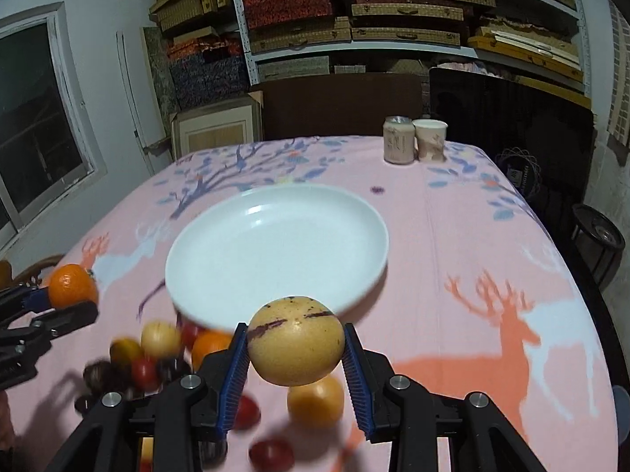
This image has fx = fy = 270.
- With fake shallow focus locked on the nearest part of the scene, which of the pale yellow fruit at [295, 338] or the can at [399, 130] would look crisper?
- the pale yellow fruit
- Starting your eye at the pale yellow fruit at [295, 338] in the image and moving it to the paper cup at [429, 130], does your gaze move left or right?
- right
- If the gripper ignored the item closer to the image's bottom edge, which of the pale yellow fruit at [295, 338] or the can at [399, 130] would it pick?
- the can
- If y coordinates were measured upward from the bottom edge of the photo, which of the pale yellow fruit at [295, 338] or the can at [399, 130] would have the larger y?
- the can
